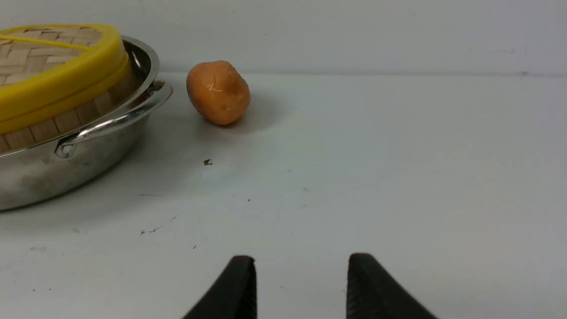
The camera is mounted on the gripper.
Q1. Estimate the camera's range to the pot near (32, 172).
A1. 35.0 cm

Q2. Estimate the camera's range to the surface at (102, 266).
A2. 32.9 cm

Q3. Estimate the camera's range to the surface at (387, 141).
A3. 44.2 cm

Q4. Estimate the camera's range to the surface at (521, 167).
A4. 39.6 cm

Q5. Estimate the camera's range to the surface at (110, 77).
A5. 38.6 cm

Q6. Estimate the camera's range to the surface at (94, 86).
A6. 37.1 cm

